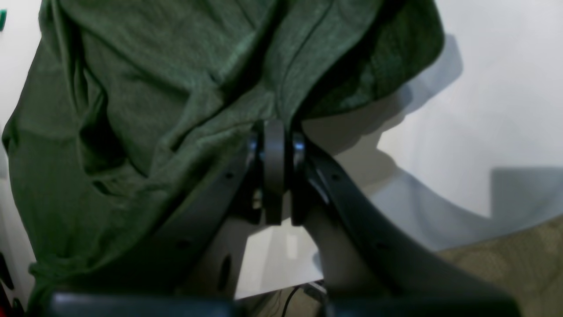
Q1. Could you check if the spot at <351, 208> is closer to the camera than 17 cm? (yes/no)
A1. yes

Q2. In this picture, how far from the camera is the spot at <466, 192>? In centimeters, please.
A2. Looks like 12.4 cm.

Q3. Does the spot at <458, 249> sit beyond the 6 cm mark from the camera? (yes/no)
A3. yes

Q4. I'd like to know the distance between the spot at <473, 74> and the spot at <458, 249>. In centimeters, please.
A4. I'd say 9.1 cm.

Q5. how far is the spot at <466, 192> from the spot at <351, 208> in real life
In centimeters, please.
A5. Around 9.5 cm, point to point.

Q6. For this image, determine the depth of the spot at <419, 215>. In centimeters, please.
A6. The spot at <419, 215> sits about 13.7 cm away.

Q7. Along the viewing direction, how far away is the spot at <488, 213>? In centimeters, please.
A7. The camera is 12.1 cm from the spot at <488, 213>.

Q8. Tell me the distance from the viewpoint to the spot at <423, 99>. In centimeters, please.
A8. 12.8 cm, roughly.

